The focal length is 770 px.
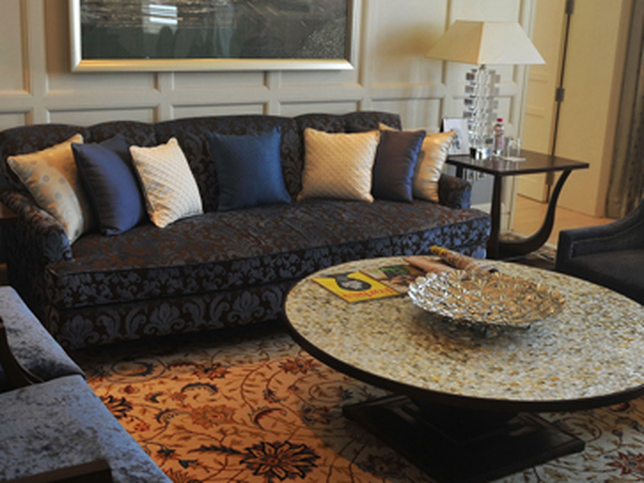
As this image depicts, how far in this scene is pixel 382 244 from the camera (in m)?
3.57

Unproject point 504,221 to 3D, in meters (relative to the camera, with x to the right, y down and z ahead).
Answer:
(1.25, -0.14, 5.41)

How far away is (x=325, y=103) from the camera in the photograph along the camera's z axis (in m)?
4.41

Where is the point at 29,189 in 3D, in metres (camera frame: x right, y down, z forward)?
(-1.21, -0.22, 3.14)

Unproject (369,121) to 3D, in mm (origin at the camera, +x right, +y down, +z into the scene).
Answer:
(263, -665, 4301)

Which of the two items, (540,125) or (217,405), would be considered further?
(540,125)

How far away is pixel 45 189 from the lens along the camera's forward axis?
3.11 m

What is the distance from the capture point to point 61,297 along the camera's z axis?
2866 millimetres

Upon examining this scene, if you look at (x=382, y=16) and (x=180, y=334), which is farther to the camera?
(x=382, y=16)

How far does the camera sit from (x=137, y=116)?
151 inches

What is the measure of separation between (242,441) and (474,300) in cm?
89

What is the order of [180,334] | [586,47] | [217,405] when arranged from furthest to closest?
[586,47]
[180,334]
[217,405]

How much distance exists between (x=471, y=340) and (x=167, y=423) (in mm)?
1075

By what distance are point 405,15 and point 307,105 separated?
2.67ft

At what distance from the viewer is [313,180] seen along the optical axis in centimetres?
397

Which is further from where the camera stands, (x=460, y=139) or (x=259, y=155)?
(x=460, y=139)

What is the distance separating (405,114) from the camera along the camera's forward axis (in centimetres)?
473

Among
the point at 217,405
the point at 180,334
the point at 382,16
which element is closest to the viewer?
the point at 217,405

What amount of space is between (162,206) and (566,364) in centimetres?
187

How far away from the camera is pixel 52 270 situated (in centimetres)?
286

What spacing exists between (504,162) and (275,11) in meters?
1.55

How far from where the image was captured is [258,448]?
8.38 ft

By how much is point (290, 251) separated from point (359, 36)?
168 centimetres
